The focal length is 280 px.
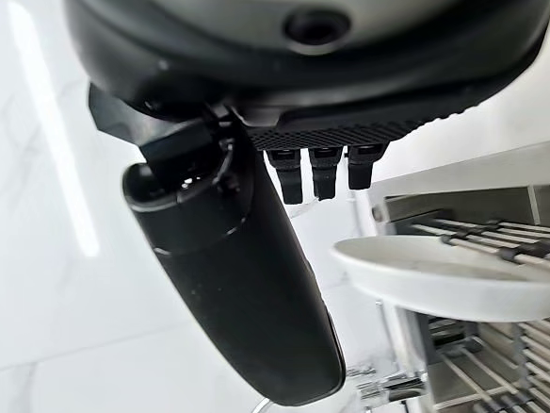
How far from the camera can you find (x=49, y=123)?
0.505 meters

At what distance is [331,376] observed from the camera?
0.279 feet

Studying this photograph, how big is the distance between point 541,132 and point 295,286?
0.495 feet

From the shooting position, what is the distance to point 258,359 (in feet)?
0.259

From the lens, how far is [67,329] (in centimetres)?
50.6

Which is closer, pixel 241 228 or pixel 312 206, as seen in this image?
pixel 241 228

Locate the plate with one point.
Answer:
[456,277]

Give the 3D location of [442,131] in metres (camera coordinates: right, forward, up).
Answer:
(0.130, 0.219, 0.058)

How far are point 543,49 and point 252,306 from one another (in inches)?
6.54

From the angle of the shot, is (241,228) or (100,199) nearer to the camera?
(241,228)

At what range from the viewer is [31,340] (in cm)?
51.0

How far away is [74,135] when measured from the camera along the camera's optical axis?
50.7 cm

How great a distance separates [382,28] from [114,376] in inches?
25.64

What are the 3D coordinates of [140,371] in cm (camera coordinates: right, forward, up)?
(-24.4, 51.5, -30.0)

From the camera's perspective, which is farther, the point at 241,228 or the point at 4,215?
the point at 4,215

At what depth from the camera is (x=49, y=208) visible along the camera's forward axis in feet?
1.658

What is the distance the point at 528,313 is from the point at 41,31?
2.395 ft

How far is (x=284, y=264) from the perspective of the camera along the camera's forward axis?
7.2 cm
